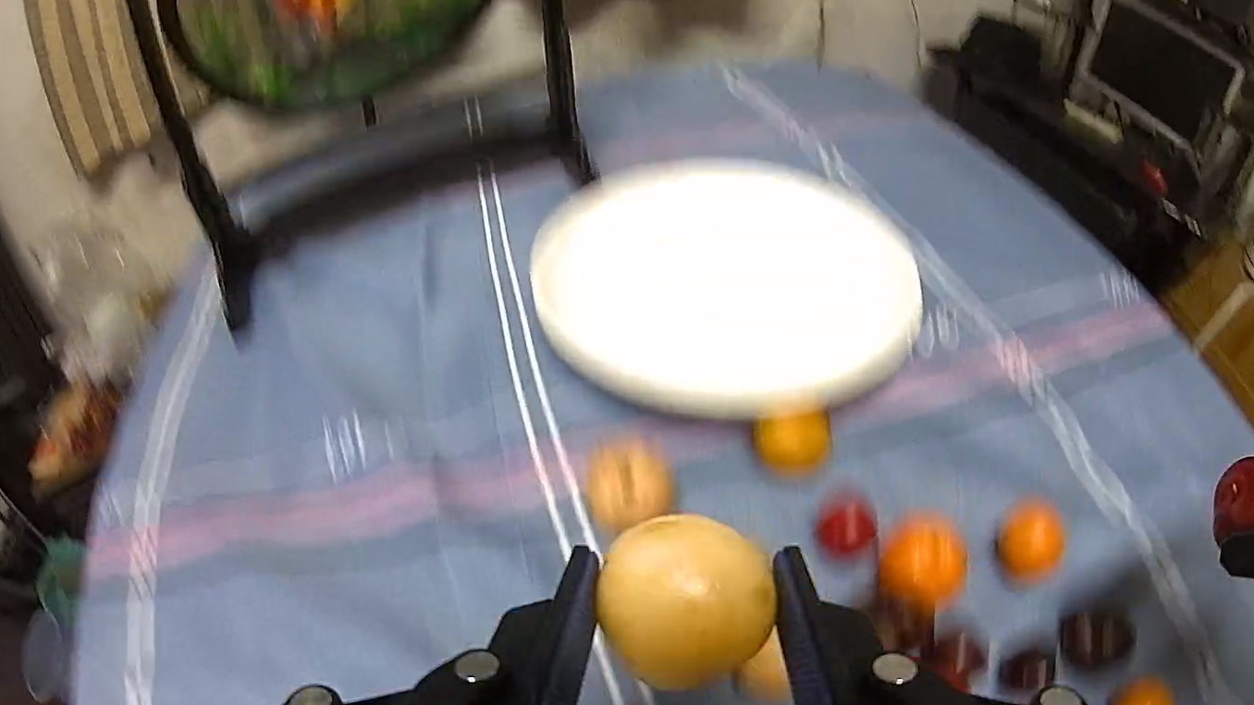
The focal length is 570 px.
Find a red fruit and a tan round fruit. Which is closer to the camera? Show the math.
Red fruit: pixel (845, 527), depth ≈ 25.8 cm
Tan round fruit: pixel (685, 594), depth ≈ 9.9 cm
Compare the depths: 9.9 < 25.8
Closer: tan round fruit
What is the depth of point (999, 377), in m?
0.339
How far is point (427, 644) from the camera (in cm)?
23.7
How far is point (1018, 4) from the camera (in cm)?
98.4
